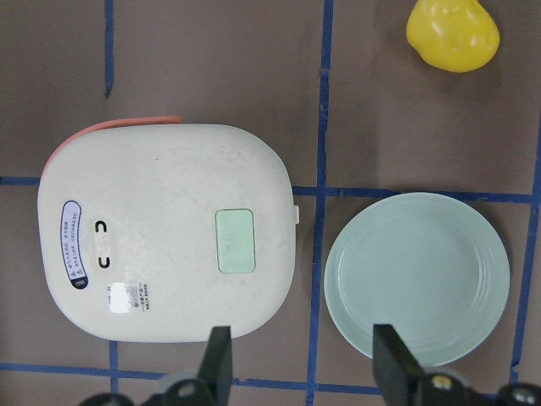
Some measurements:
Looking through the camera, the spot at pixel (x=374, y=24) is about 16 inches away.
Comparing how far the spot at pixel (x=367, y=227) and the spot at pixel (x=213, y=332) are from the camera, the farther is the spot at pixel (x=367, y=227).
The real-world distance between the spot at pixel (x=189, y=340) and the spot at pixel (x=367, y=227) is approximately 9 inches.
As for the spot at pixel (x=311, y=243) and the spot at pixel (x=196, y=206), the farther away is the spot at pixel (x=311, y=243).
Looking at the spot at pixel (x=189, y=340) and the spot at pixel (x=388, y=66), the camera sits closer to the spot at pixel (x=189, y=340).
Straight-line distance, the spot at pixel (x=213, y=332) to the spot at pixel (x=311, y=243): 12 inches.
